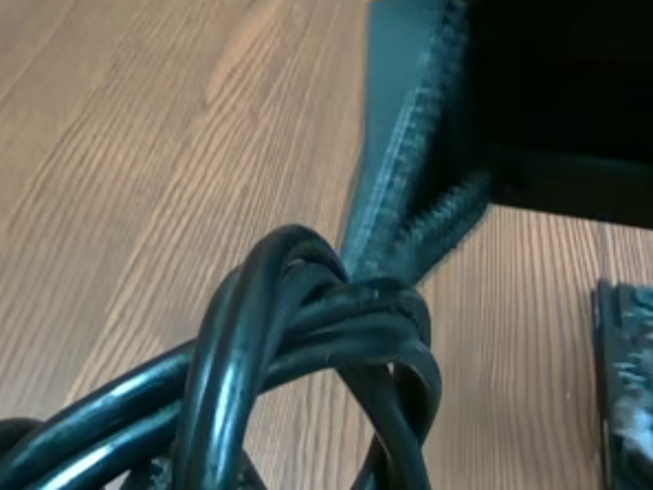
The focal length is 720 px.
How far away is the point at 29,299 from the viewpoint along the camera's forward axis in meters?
0.547

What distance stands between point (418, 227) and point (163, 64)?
65.7 centimetres

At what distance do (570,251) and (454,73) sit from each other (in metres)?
0.510

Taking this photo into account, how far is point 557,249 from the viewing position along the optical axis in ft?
2.110

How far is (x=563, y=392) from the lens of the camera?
0.554 metres

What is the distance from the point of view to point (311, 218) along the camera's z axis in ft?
2.083

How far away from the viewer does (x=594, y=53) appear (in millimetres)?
163

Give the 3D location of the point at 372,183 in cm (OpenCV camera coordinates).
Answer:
(0.9, -1.2, 14.6)

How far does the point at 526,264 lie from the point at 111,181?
0.370 meters

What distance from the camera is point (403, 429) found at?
122 mm

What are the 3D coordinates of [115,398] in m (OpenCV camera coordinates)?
(-0.027, 0.019, 0.087)

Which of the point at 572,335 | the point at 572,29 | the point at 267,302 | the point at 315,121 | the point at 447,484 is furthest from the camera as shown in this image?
the point at 315,121

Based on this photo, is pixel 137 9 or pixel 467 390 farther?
pixel 137 9

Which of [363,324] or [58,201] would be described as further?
[58,201]

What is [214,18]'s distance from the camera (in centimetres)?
82.5

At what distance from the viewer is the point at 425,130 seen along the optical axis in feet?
0.508

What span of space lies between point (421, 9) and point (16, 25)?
758mm

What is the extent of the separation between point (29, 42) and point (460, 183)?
0.722 metres

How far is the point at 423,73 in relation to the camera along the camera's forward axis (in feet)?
0.505

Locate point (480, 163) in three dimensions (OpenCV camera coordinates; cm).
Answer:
(3.8, -2.1, 18.9)

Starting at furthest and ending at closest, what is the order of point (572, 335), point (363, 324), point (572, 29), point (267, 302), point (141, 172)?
1. point (141, 172)
2. point (572, 335)
3. point (572, 29)
4. point (363, 324)
5. point (267, 302)

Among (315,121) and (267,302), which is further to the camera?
(315,121)

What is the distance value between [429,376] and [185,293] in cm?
46.4
